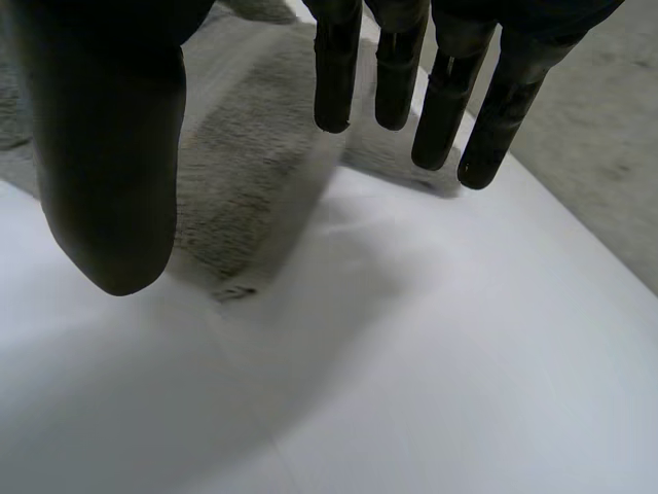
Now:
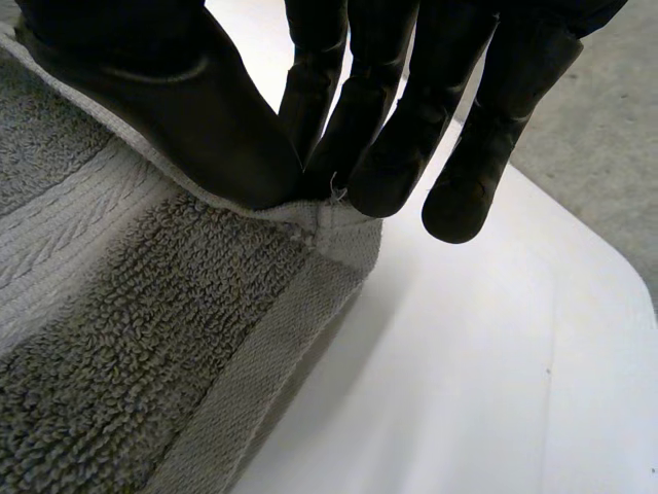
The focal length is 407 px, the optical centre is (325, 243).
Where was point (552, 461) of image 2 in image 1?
out of view
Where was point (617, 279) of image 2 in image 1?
out of view
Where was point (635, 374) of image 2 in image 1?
out of view
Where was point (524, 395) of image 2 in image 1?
out of view
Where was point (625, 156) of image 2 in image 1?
out of view
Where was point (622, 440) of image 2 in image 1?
out of view
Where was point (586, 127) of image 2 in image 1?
out of view
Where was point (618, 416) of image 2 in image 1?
out of view
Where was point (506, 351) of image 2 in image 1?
out of view
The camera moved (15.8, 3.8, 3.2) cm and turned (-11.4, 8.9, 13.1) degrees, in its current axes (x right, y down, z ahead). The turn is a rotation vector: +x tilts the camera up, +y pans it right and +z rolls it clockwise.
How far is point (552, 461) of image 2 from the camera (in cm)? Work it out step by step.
In image 1: out of view, so can't triangulate
Estimated depth ~ 20.5 cm
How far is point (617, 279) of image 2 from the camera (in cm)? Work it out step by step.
In image 1: out of view, so can't triangulate
Estimated depth ~ 42.5 cm
